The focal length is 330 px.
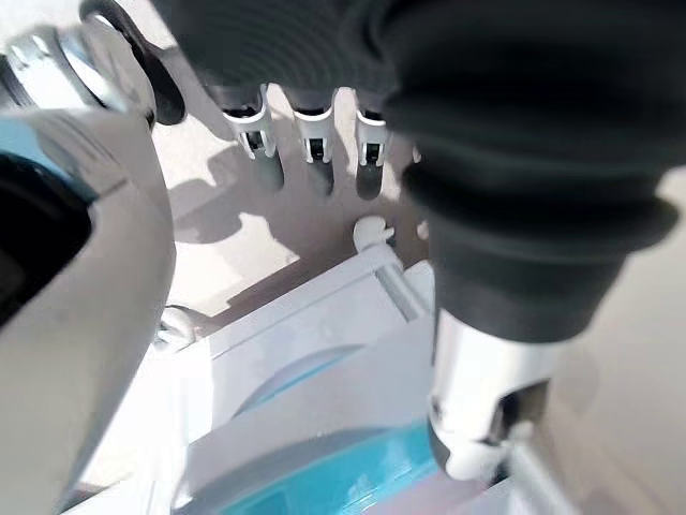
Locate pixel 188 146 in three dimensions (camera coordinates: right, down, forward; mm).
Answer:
(-307, -286, 702)

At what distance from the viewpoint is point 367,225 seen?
2.894ft

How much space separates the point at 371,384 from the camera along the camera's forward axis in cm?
28.7

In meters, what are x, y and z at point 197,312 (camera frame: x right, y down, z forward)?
(-0.381, 0.080, 0.924)

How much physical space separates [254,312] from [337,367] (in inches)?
21.75

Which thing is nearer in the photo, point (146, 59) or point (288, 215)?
point (146, 59)

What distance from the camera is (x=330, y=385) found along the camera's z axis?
0.992 feet

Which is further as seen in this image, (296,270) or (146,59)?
(296,270)

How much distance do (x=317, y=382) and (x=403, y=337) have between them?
9.1 centimetres

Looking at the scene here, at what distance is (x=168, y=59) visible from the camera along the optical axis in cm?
61.3

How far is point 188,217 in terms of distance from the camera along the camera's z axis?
0.782 meters

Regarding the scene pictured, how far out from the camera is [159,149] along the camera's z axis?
27.32 inches

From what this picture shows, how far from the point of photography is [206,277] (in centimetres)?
87.2

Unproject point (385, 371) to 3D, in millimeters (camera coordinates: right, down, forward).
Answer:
(44, 77, 290)

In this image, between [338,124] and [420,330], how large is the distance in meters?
0.598

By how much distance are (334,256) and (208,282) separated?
344 millimetres

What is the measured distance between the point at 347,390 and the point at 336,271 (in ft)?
1.791

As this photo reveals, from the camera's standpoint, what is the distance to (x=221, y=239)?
32.58 inches

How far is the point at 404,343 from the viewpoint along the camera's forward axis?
304mm

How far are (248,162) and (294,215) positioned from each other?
0.521 feet
